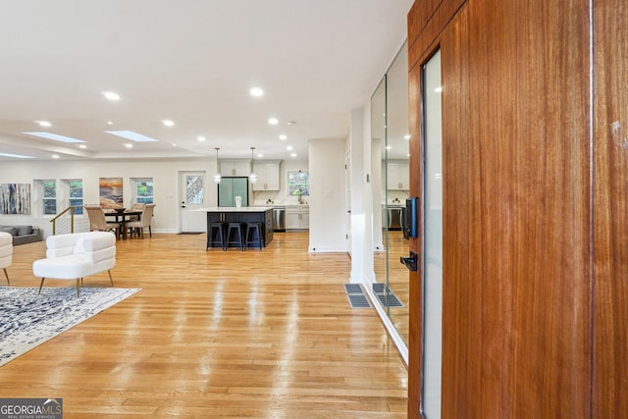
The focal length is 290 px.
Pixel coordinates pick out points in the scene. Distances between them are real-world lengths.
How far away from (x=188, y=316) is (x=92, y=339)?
2.47 feet

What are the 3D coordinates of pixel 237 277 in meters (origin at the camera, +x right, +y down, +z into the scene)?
(-1.12, 0.99, 4.25)

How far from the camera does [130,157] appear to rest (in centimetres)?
847

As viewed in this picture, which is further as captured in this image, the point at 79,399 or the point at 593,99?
the point at 79,399

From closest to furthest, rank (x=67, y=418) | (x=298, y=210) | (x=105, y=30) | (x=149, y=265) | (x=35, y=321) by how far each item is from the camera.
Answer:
(x=67, y=418) → (x=105, y=30) → (x=35, y=321) → (x=149, y=265) → (x=298, y=210)

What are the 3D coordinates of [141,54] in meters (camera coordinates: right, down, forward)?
(-1.45, -1.30, 2.44)

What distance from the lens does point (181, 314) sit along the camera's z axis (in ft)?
9.53

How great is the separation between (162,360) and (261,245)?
4.44 meters

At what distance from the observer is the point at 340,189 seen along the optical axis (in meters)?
6.05

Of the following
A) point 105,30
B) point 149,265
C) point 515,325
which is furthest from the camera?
point 149,265

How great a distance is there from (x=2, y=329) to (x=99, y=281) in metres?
1.52

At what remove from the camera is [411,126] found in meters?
1.27

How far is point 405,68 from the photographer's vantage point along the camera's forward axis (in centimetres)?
220

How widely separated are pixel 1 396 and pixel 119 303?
151cm

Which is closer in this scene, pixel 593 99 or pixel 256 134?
pixel 593 99

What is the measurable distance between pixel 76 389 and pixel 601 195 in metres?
2.57

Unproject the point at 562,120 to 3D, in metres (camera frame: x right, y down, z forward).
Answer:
(0.42, -0.15, 0.49)

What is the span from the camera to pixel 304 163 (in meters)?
9.77

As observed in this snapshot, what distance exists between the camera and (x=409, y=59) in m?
1.32

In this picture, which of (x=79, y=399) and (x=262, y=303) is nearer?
(x=79, y=399)

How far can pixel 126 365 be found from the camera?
201 centimetres

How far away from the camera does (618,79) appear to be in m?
0.42

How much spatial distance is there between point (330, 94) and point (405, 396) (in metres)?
3.04
